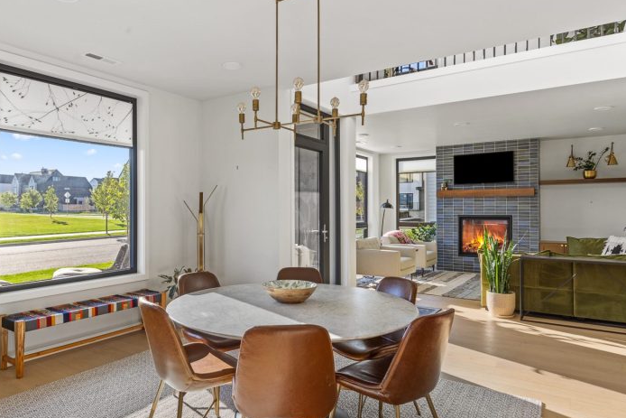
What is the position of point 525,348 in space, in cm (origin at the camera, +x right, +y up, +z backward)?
(192, -128, -436)

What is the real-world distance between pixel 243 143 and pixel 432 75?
2443 mm

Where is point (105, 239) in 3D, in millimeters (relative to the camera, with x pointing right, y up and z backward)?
(-2117, -312, -4326)

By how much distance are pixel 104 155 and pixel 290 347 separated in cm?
342

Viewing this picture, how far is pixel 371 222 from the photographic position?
432 inches

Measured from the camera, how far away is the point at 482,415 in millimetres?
2912

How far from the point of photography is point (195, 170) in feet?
17.1

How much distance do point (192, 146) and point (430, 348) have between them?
392cm

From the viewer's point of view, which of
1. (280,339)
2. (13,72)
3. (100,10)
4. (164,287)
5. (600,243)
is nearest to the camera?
(280,339)

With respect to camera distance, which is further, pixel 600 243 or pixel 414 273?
pixel 414 273

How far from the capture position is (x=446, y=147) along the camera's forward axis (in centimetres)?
927

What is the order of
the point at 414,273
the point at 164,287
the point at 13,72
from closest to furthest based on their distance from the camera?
the point at 13,72 < the point at 164,287 < the point at 414,273

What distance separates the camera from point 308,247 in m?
5.53

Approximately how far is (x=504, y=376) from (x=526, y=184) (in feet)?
18.9

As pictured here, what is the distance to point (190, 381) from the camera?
2.00 meters

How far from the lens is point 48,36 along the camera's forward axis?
324 centimetres

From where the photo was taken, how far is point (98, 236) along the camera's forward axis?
4.26 m

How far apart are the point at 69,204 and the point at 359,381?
10.5 ft

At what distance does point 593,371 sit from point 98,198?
15.0 feet

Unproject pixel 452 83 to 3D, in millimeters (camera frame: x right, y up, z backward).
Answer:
(1607, 1474, -5508)

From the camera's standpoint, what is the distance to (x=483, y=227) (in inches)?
355

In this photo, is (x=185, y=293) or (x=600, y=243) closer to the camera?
(x=185, y=293)

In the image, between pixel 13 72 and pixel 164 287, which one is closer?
pixel 13 72
